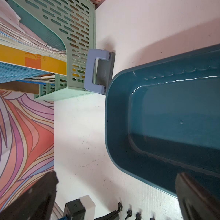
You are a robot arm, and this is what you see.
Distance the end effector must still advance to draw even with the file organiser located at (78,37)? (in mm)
330 mm ahead.
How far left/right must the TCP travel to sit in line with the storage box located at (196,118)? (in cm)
Looks like 12.3 cm right.
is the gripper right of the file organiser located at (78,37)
yes
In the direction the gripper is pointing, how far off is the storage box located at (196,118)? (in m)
About 0.109 m, forward only.
